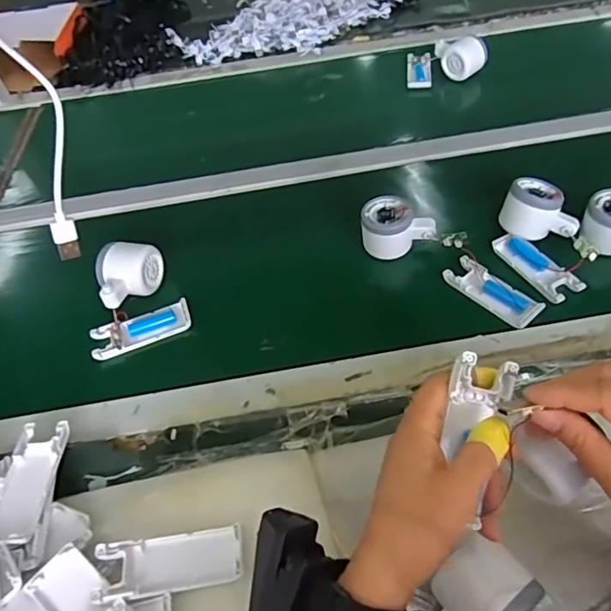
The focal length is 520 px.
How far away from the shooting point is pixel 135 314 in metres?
0.597

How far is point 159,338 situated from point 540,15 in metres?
0.899

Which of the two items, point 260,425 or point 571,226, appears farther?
point 571,226

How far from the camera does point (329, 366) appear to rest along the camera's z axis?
0.522 m

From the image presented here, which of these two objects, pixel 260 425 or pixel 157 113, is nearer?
pixel 260 425

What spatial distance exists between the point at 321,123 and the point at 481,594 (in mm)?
701

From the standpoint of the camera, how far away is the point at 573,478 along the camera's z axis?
332 mm

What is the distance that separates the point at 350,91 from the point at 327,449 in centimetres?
63.0

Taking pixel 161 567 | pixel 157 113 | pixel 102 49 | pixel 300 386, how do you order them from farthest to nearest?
pixel 102 49 → pixel 157 113 → pixel 300 386 → pixel 161 567

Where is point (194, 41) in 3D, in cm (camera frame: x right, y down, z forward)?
(-21.5, -51.5, 100.8)

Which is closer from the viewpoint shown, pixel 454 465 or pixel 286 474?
pixel 454 465

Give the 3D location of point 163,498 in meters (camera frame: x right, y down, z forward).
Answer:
(-0.118, 0.161, 0.454)

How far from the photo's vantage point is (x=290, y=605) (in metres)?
0.295

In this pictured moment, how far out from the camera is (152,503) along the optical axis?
17.77 inches

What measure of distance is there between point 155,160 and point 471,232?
533mm

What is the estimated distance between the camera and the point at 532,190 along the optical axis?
564 mm

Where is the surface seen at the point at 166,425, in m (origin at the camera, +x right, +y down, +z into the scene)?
(-0.130, 0.112, 0.507)

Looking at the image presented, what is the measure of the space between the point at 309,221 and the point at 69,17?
758 millimetres

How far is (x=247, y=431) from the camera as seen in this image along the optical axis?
48.8cm

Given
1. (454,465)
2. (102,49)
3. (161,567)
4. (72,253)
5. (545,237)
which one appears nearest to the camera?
(454,465)

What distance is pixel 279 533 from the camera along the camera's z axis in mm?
308

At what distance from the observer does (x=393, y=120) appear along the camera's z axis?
0.839 meters

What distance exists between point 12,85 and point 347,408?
918 mm
